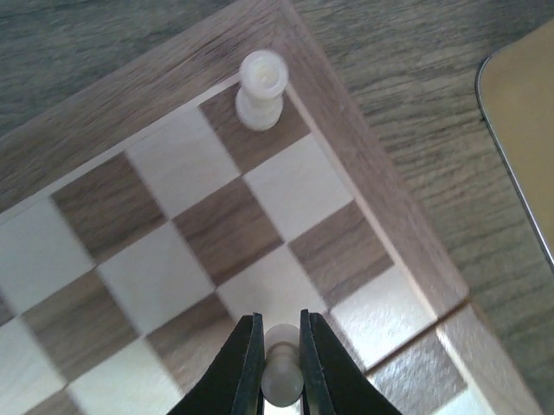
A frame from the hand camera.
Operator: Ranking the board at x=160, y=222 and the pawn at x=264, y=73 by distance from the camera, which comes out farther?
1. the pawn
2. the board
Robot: 2.
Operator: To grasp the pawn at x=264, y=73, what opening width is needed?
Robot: 1.2cm.
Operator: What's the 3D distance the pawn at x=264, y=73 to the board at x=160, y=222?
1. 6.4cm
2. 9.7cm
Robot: 1.
